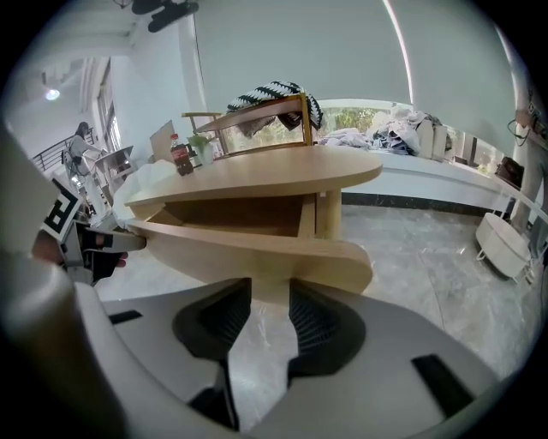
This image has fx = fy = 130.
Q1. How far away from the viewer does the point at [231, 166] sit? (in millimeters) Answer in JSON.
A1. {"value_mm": 326}

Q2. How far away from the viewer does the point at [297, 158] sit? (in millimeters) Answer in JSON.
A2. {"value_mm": 271}

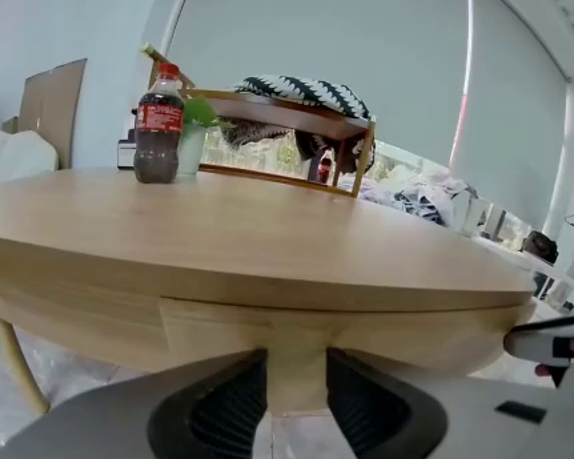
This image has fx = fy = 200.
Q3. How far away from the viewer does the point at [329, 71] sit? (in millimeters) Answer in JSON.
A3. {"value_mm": 885}

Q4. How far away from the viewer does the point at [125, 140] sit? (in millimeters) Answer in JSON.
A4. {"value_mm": 378}

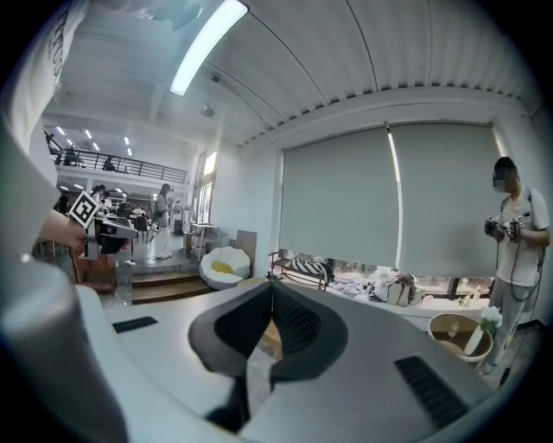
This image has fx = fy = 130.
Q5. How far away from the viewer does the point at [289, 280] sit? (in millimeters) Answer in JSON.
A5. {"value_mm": 1674}

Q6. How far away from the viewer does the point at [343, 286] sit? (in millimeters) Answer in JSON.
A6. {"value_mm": 1404}

